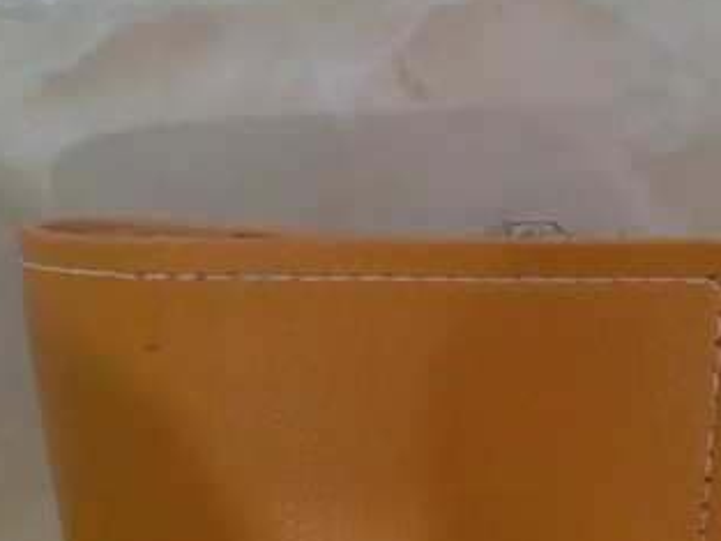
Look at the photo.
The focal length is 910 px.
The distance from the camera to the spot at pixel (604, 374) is 0.082 metres.
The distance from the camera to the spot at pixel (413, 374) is 0.087 metres.
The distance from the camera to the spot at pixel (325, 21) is 0.097 metres.
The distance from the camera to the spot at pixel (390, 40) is 0.096 metres.
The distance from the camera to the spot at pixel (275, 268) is 0.087 metres.
